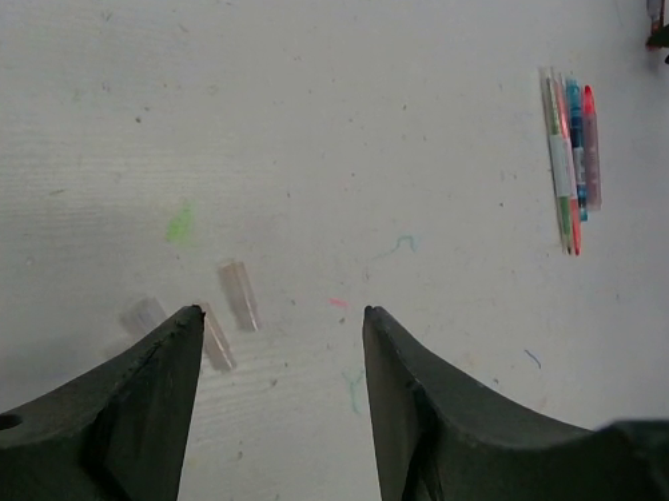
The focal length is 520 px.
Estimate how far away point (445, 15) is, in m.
0.34
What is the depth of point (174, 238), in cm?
23.1
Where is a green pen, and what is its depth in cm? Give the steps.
Location: (548, 83)
Edges: (547, 70), (571, 252)
Apparent size = √((571 − 547)² + (252 − 70)²) = 184 px
Physical size ≈ 14.4 cm
Depth = focal length × physical size / apparent size = 520 × 14.4 / 184 = 40.7 cm
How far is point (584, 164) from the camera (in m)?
0.42
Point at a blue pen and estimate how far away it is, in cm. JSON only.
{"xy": [574, 94], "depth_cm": 41.9}
